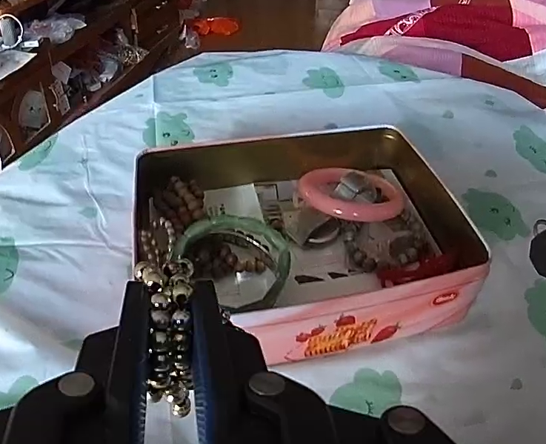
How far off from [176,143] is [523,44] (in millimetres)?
713

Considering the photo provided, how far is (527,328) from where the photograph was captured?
0.257 meters

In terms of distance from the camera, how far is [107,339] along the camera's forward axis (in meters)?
0.094

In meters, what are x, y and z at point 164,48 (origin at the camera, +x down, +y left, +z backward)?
(-0.808, 0.484, -1.970)

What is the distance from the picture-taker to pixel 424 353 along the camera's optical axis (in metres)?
0.249

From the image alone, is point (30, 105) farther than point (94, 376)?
Yes

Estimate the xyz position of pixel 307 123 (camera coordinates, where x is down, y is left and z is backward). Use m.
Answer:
(-0.092, -0.034, -0.426)

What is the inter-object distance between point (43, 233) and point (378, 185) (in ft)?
0.809

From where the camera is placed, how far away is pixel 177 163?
1.047 ft

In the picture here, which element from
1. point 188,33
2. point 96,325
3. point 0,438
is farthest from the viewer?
point 188,33

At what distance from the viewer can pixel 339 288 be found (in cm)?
28.2

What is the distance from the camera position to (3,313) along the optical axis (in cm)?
23.0

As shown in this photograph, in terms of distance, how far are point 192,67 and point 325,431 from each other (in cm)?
49.1

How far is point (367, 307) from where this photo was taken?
0.226 m

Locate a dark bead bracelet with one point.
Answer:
[168, 338]

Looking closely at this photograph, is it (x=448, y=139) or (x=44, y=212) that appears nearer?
(x=44, y=212)

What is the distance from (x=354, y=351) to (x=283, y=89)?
0.304 metres

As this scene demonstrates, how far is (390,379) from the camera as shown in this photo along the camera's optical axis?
0.237 meters
